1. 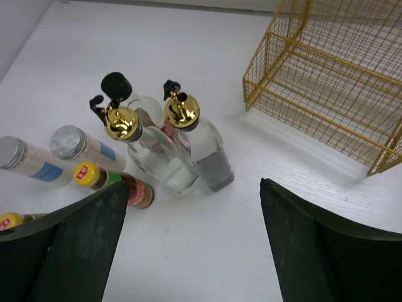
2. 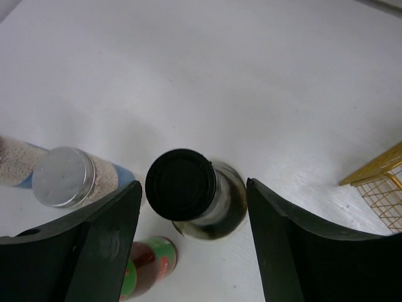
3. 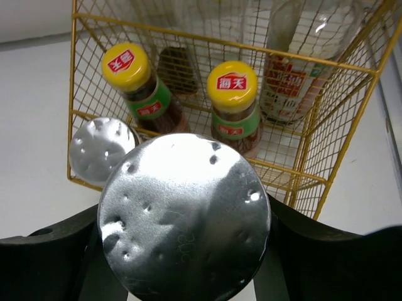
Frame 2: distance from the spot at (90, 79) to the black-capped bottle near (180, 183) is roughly 40 cm
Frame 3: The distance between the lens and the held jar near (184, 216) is 8 cm.
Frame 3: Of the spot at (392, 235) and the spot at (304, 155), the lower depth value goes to the spot at (392, 235).
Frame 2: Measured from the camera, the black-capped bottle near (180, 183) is 10 cm away.
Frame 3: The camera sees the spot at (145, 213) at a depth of 8 cm.
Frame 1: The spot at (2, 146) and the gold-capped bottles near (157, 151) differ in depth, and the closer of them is the gold-capped bottles near (157, 151).
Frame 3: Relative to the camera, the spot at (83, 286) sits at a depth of 7 cm.
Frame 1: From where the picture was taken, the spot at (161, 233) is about 46 cm away.
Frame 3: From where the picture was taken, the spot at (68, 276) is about 7 cm away.
